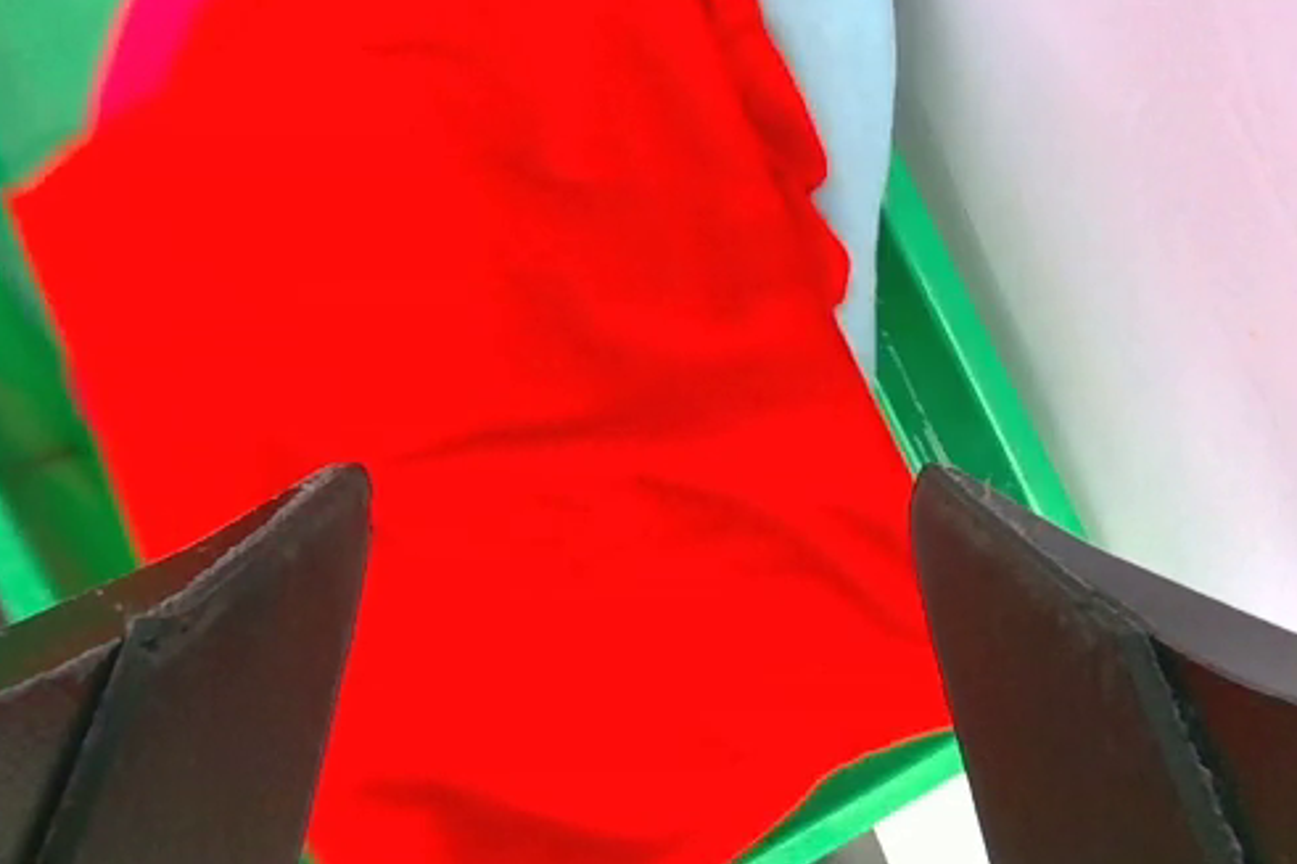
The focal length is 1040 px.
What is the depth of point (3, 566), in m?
0.239
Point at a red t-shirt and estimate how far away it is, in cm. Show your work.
Pixel: (503, 400)
Endpoints: (113, 482), (815, 203)
Size in the image = sqrt((815 - 113)^2 + (482 - 203)^2) = 755 px
Real size ≈ 17.8 cm
Distance = focal length * real size / size in the image = 1040 * 17.8 / 755 = 24.5 cm
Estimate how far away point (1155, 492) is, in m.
0.240
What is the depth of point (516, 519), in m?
0.226
